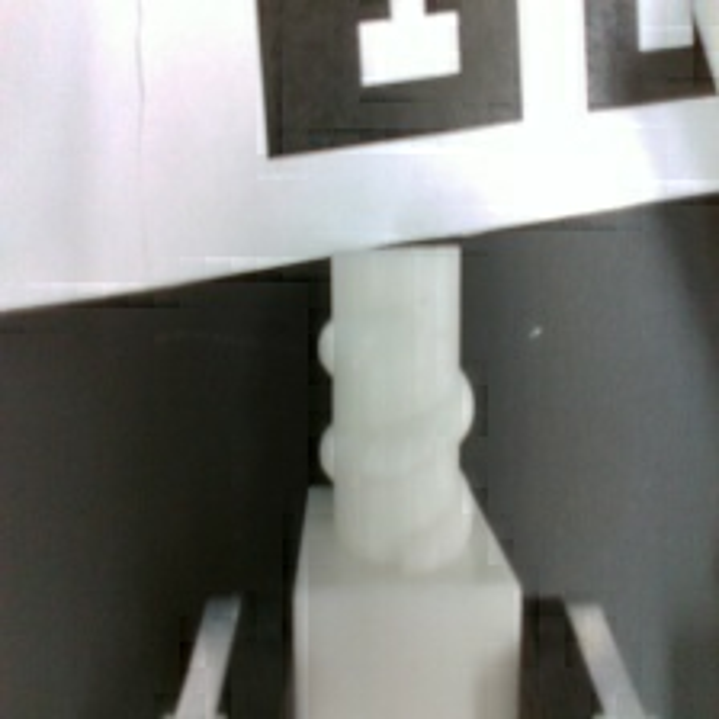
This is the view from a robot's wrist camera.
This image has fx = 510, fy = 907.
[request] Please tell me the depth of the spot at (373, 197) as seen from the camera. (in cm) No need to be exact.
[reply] 10 cm
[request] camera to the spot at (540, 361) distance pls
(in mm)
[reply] 103 mm
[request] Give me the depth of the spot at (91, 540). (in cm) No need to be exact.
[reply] 9 cm
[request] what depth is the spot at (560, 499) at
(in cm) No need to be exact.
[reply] 11 cm
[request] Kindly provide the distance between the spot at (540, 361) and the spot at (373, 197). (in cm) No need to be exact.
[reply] 4 cm
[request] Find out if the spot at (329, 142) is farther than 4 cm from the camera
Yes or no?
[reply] yes
